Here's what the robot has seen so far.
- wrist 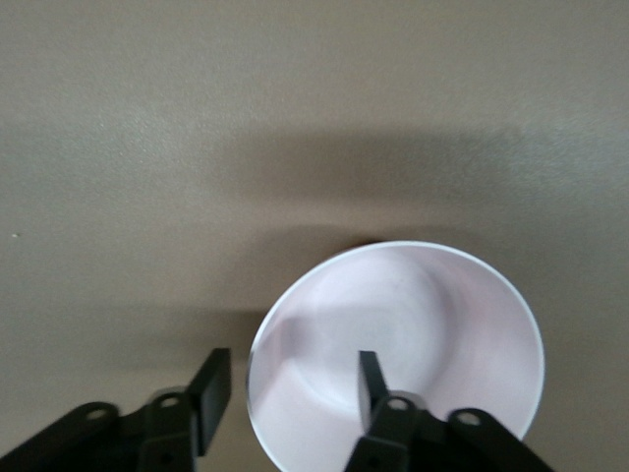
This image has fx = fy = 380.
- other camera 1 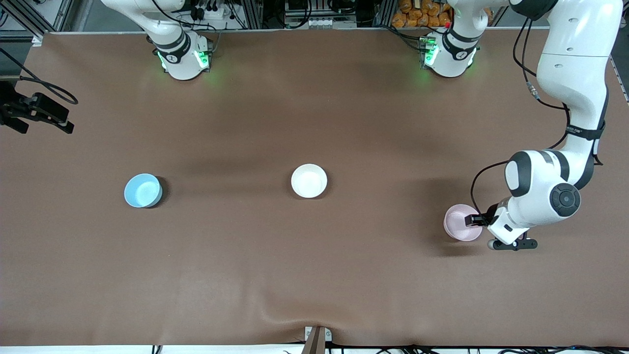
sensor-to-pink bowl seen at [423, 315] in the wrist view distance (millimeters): 190
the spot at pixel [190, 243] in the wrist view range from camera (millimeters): 179
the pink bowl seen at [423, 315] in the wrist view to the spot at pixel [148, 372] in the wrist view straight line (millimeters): 141
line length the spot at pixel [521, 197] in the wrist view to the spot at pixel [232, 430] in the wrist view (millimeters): 190
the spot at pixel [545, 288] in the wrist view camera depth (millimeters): 193
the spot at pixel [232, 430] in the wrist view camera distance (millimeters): 203
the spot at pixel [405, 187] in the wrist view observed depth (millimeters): 178
